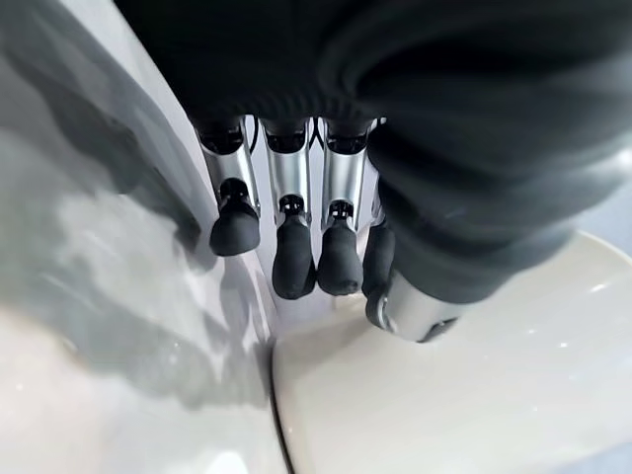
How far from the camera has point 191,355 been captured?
0.101 m

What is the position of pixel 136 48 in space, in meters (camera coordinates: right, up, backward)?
(-0.085, 0.097, -0.144)

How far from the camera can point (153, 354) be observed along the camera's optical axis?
0.083m

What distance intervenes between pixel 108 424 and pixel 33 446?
1.6 cm

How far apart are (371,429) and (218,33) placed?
16.1 cm

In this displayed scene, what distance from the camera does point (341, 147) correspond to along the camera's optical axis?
118mm

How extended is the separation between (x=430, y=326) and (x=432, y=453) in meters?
0.086

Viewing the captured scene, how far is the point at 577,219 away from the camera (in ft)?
0.203

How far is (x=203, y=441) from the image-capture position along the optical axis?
0.305 feet

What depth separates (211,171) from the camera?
117 millimetres

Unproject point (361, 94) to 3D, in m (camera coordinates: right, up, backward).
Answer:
(0.009, 0.033, -0.063)

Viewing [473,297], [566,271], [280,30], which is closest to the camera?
[280,30]

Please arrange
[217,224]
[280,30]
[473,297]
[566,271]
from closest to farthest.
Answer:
[280,30] → [473,297] → [217,224] → [566,271]

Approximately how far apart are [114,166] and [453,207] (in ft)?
0.311

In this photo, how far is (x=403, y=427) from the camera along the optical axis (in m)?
0.149

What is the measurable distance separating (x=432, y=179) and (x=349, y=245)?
0.227 ft

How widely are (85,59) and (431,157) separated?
0.108 meters

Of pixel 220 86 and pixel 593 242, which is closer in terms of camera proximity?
pixel 220 86

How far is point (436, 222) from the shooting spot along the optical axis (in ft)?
0.219

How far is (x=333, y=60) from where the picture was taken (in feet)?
0.198

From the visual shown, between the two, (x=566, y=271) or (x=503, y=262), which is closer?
(x=503, y=262)

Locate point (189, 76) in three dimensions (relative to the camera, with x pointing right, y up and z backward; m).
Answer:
(-0.031, 0.042, -0.073)

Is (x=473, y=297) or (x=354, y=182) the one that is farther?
(x=354, y=182)
